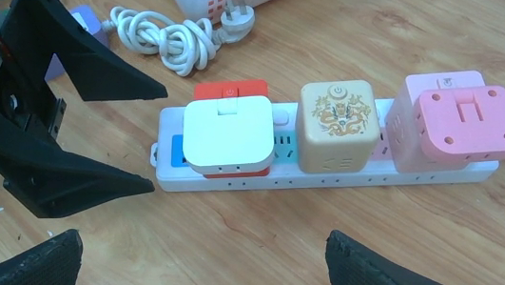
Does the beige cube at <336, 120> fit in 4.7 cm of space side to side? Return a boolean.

false

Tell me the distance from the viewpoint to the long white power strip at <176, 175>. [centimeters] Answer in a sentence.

In this image, the depth of the long white power strip at <176, 175> is roughly 36.6 cm.

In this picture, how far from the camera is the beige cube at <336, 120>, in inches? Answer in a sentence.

The range from the camera to the beige cube at <336, 120> is 12.2 in.

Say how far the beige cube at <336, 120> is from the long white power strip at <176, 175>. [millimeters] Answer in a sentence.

The beige cube at <336, 120> and the long white power strip at <176, 175> sit about 144 mm from each other.

